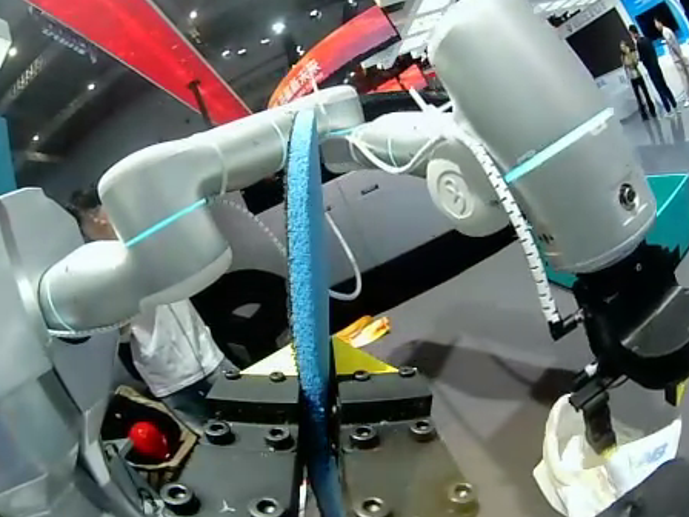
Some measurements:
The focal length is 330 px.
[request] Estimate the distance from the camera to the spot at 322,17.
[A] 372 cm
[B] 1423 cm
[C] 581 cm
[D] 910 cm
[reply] C
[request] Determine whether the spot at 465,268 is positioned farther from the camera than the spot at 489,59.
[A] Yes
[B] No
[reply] A
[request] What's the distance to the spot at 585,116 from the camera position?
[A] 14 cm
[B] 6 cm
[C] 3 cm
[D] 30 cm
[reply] A
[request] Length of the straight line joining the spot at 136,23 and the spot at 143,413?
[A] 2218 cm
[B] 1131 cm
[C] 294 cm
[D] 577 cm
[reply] D
